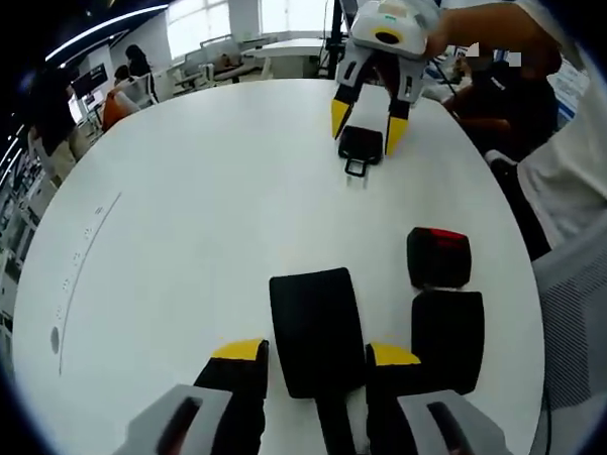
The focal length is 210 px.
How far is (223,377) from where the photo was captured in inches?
2.45

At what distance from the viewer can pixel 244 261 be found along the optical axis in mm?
166

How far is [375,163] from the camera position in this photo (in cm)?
23.0

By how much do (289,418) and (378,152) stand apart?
0.262 metres

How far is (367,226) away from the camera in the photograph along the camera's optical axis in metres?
0.183

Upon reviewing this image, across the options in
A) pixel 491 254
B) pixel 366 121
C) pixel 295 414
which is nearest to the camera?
pixel 295 414

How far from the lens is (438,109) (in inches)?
15.14

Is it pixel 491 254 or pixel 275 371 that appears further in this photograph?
pixel 491 254

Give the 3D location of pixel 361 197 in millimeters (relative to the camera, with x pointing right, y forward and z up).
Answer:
(56, 203, 30)

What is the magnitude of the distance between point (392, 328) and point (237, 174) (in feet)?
0.709

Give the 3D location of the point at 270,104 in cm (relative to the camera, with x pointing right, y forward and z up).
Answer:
(-6.5, 35.6, 23.5)

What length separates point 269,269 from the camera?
0.162 meters

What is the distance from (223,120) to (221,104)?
0.104 m

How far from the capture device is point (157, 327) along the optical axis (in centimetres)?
13.1

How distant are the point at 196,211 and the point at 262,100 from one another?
0.297 metres

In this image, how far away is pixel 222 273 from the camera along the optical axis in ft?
0.525

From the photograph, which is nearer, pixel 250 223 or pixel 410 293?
pixel 410 293

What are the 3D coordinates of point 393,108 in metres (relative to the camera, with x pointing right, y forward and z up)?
(0.102, 0.204, 0.140)

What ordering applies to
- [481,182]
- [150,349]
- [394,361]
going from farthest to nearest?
1. [481,182]
2. [150,349]
3. [394,361]

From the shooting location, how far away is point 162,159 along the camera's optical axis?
271 millimetres

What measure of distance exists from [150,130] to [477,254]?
0.616m

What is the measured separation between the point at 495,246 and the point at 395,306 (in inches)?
5.93
